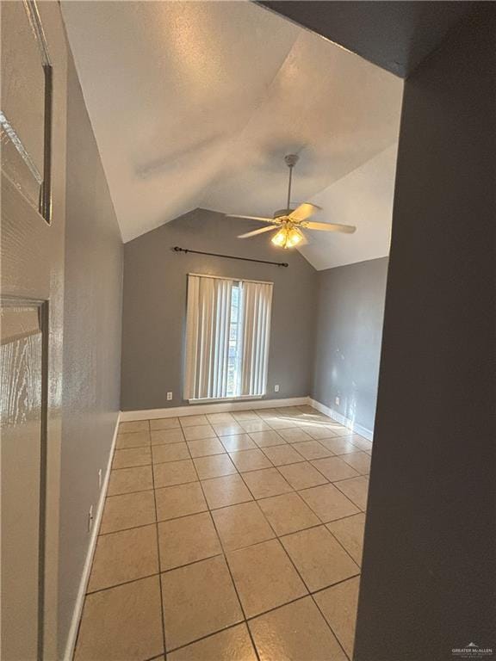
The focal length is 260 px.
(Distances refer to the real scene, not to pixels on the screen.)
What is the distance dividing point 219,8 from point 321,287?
12.5ft

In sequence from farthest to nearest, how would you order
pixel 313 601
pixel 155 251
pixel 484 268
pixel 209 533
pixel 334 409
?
1. pixel 334 409
2. pixel 155 251
3. pixel 209 533
4. pixel 313 601
5. pixel 484 268

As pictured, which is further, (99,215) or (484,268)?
(99,215)

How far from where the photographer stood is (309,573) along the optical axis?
4.96 ft

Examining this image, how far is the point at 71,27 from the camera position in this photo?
0.79 meters

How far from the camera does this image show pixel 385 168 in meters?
2.27

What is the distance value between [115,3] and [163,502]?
2622mm

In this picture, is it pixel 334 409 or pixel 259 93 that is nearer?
pixel 259 93

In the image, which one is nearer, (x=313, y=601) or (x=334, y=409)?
(x=313, y=601)

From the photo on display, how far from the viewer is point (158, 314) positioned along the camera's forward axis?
352cm

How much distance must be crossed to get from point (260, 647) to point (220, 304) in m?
3.17

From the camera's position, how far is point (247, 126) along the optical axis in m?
1.82

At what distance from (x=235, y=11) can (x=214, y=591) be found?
2.56m

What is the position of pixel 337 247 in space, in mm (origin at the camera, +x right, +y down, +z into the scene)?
(1257, -1172, 3705)

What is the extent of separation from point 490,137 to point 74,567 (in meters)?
1.95

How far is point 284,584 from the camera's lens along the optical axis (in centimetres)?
144

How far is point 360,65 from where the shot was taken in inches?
53.4

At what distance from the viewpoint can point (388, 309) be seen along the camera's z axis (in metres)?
0.69

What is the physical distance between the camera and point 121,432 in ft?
10.3

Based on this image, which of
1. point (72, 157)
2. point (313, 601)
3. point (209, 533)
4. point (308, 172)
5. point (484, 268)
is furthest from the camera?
point (308, 172)

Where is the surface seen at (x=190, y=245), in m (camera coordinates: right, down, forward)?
(-0.78, -1.15, 3.58)

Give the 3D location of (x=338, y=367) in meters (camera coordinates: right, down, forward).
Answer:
(1.39, 0.57, 4.03)

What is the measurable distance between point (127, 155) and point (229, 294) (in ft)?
7.80
